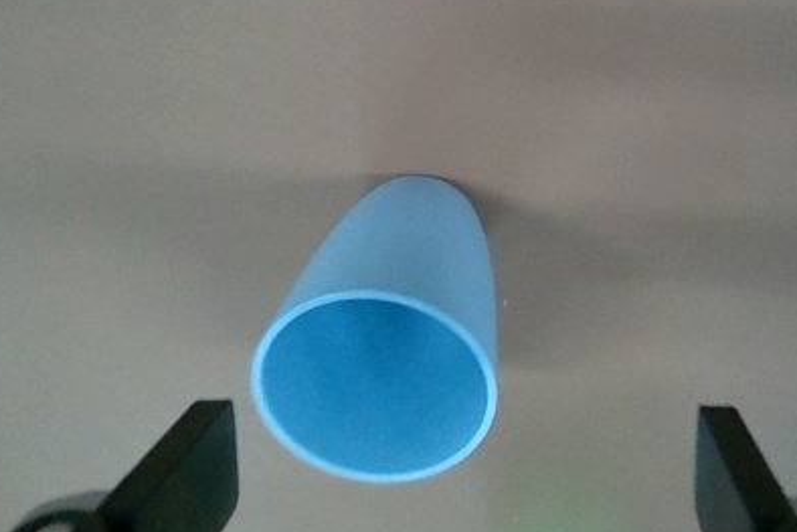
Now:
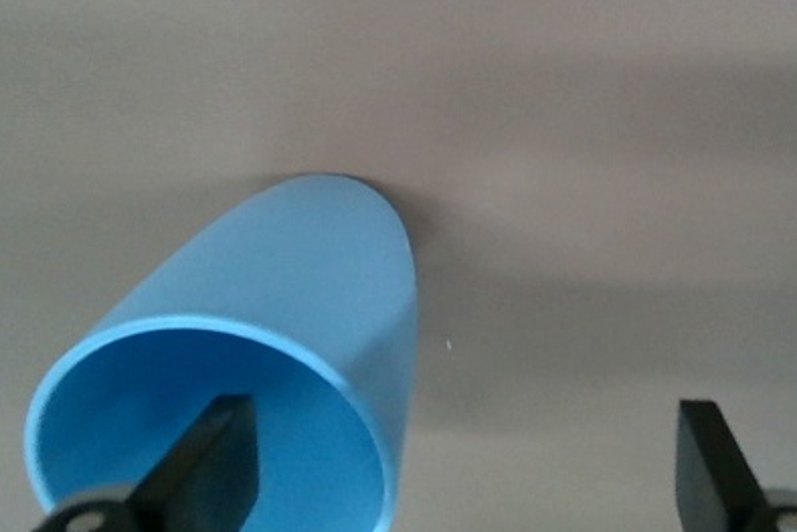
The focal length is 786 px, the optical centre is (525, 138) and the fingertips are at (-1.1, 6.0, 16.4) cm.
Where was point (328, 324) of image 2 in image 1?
[450, 294]
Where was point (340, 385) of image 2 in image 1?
[465, 336]
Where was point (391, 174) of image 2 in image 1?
[467, 173]
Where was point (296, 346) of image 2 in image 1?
[435, 310]
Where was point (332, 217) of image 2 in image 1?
[429, 209]
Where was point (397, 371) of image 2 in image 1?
[490, 325]
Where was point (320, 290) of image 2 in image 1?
[439, 269]
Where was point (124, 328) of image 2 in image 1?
[315, 301]
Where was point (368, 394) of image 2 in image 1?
[480, 342]
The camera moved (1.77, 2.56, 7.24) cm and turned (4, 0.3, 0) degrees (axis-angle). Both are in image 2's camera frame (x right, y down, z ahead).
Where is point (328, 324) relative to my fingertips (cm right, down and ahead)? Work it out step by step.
Match in image 1: (450, 294)
Lens distortion: small
With the camera's turn undone = (450, 294) rotated by (-4, -0.3, 0) degrees = (445, 352)
Disparity in x = 445 - 328 = 117 px
Pixels from centre = 445 - 525 = -80 px
Depth = (focal length * move right - pixels from centre * move ahead) / disparity = (786 * 1.77 - (-80) * 7.24) / 117 = (1391.22 - (-579.2)) / 117 = 1970.42 / 117 = 16.8 cm
Right of the camera = (x - centre x) * depth / focal length = (328 - 525) * 16.8 / 786 = -4.2 cm
Down from the camera = (y - centre y) * depth / focal length = (324 - 138) * 16.8 / 786 = 4.0 cm
Offset = (right, down, depth) - fingertips = (-4.2, 4.0, 16.8) - (-1.1, 6.0, 16.4) = (-3.1, -2.0, 0.4) cm
If I closed now, would that point be between the fingertips? no
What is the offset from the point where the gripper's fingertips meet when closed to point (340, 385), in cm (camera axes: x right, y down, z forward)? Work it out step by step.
Match in image 1: (465, 336)
Lens distortion: small
With the camera's turn undone = (465, 336) rotated by (-4, -0.3, 0) degrees = (460, 396)
Disparity in x = 460 - 340 = 120 px
Pixels from centre = 460 - 525 = -65 px
Depth = (focal length * move right - pixels from centre * move ahead) / disparity = (786 * 1.77 - (-65) * 7.24) / 120 = (1391.22 - (-470.6)) / 120 = 1861.82 / 120 = 15.5 cm
Right of the camera = (x - centre x) * depth / focal length = (340 - 525) * 15.5 / 786 = -3.6 cm
Down from the camera = (y - centre y) * depth / focal length = (385 - 138) * 15.5 / 786 = 4.9 cm
Offset = (right, down, depth) - fingertips = (-3.6, 4.9, 15.5) - (-1.1, 6.0, 16.4) = (-2.5, -1.1, -0.9) cm
If I closed now, would that point be between the fingertips? maybe
